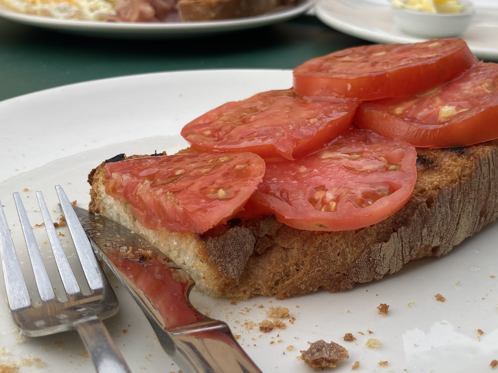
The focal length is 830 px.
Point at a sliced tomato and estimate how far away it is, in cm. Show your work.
Position in the image: (383, 70)
Edge pixels: (293, 83), (475, 58)
Size in the image = √((475 − 293)² + (83 − 58)²) = 184 px
Real size ≈ 8.5 cm
Depth = focal length × real size / size in the image = 830 × 8.5 / 184 = 38.3 cm
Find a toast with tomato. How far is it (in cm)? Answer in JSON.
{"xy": [362, 249], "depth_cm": 34.8}
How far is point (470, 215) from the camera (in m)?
0.367
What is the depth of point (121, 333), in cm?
32.3
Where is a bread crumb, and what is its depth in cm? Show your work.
Position in the image: (323, 354)
Edge pixels: (301, 357), (347, 352)
Size in the image = √((347 − 301)² + (357 − 352)²) = 46 px
Real size ≈ 1.8 cm
Depth = focal length × real size / size in the image = 830 × 1.8 / 46 = 32.5 cm
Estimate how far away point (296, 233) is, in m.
0.350
